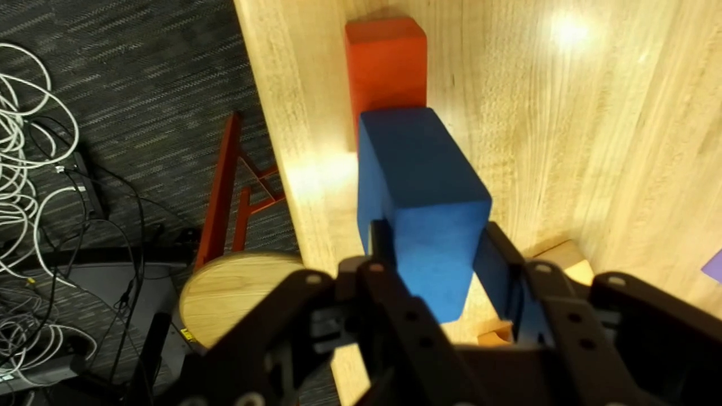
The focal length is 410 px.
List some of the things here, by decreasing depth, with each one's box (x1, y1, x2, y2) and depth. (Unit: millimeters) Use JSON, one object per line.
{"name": "round wooden stool", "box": [179, 251, 304, 348], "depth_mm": 785}
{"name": "yellow block", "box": [535, 240, 595, 286], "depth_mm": 323}
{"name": "orange block", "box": [345, 17, 427, 145], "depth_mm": 195}

